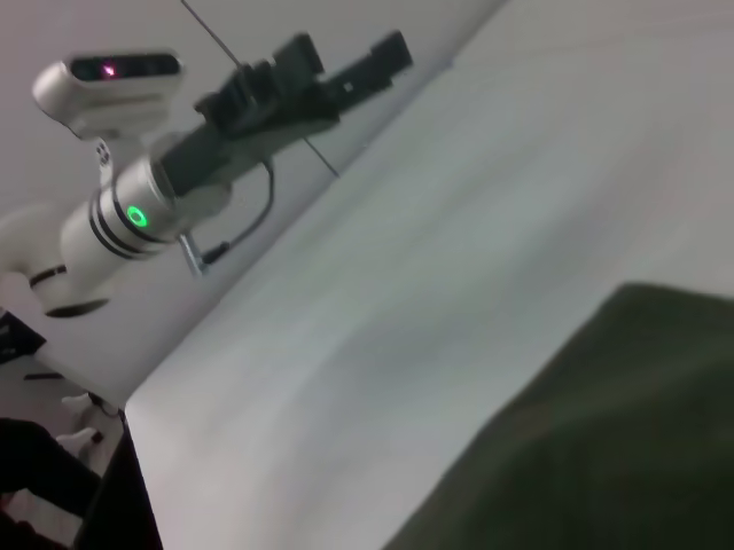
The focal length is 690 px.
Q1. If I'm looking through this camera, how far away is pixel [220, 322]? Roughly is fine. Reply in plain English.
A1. The distance from the camera to pixel [220, 322] is 82 cm.

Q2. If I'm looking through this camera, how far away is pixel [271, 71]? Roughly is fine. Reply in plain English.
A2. The distance from the camera to pixel [271, 71] is 35 cm.

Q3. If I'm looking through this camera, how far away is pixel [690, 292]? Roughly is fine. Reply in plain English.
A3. The distance from the camera to pixel [690, 292] is 35 cm.

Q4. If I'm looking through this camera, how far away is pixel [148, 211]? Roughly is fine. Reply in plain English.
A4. The distance from the camera to pixel [148, 211] is 43 cm.

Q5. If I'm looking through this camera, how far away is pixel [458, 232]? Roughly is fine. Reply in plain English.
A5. The distance from the camera to pixel [458, 232] is 58 cm.

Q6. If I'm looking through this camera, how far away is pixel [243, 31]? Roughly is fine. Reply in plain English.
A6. The distance from the camera to pixel [243, 31] is 85 cm.

